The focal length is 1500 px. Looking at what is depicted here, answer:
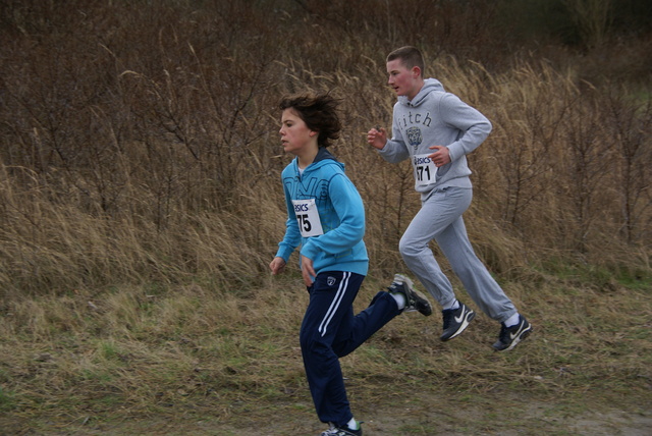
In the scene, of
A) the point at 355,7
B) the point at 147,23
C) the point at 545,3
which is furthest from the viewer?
the point at 545,3

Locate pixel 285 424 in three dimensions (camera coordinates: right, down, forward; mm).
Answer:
(-207, 1061, 7703)

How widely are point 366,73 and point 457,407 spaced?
442 inches

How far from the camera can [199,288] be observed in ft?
37.6

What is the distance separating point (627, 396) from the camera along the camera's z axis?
27.1ft

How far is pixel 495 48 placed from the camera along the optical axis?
80.3 ft

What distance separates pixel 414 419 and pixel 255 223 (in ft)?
17.8

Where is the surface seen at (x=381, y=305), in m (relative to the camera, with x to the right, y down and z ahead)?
(0.30, 0.47, 8.05)

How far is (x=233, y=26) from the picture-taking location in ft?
73.1

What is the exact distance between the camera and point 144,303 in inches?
438

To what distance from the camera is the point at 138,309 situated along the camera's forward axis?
35.6 ft

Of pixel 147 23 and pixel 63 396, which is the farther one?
pixel 147 23

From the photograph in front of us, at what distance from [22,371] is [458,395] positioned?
2.55 meters

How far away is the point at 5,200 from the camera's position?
12844 millimetres

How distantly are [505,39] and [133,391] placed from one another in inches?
755

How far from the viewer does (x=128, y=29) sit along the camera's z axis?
19719 millimetres

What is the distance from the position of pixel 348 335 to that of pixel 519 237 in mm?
5652

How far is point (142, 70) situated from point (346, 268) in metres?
9.90

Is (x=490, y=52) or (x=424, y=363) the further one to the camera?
(x=490, y=52)

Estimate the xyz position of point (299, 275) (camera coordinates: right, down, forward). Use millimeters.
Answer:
(-219, 466, 12133)

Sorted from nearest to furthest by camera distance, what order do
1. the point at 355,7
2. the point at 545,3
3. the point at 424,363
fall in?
the point at 424,363 < the point at 355,7 < the point at 545,3

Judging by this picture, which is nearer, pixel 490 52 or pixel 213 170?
pixel 213 170

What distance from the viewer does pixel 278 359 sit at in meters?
9.23
